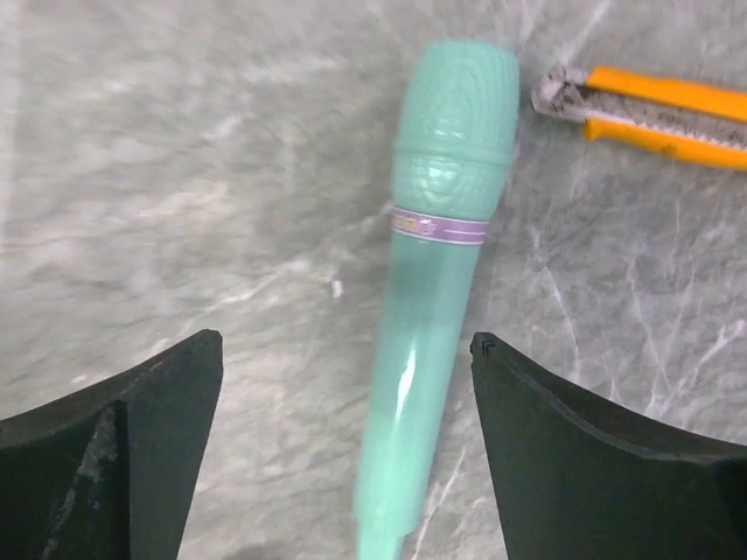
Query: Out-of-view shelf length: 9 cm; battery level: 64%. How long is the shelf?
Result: The shelf is 9 cm long.
Query: If I wanted my jaws lined up with the orange utility knife at (x=700, y=116), how far would I slide sideways in centimetres? Leave out the unit. Count right as positive.
Result: +14.3
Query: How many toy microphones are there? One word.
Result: One
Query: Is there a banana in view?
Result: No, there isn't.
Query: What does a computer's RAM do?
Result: Holds data in use temporarily
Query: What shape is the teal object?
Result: It is long and thin, like a microphone with a wider rounded head.
